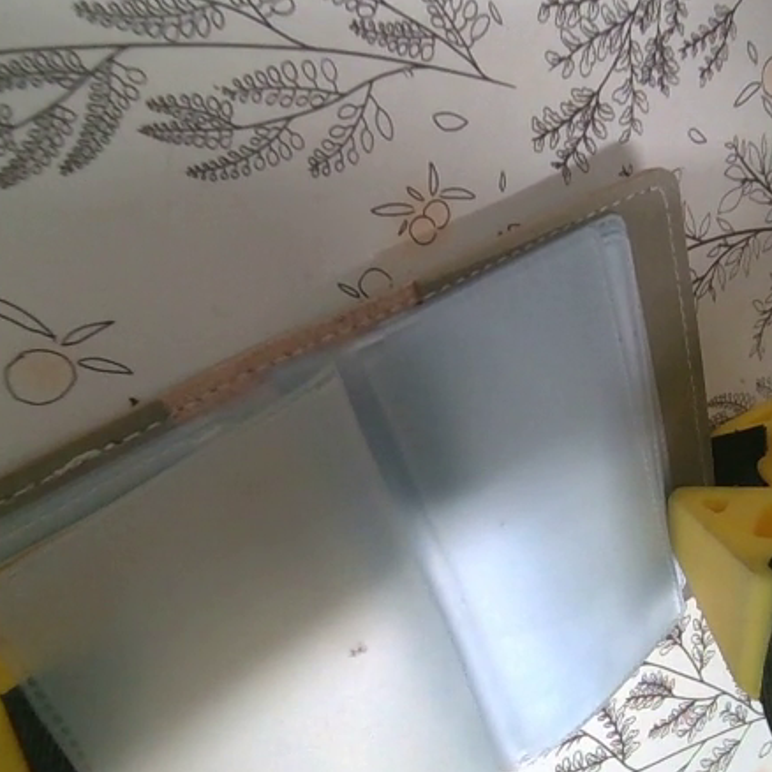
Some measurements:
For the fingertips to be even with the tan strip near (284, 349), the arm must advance 1.3 in.
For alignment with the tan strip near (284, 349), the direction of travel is left.
